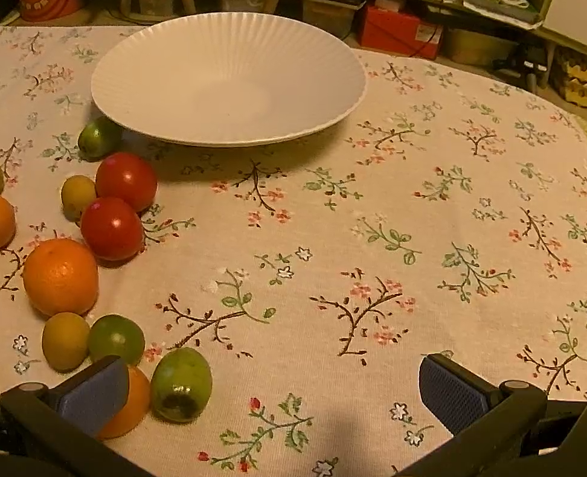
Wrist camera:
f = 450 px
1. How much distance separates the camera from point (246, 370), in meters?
About 0.208 meters.
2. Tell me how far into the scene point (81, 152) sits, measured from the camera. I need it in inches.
I'd say 12.1 inches.
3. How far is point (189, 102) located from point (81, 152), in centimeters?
It's about 9.6 centimeters.
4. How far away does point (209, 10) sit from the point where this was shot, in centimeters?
123.6 centimeters or so.
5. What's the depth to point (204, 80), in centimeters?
Maybe 36.5 centimeters.
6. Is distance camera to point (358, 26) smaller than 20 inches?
no
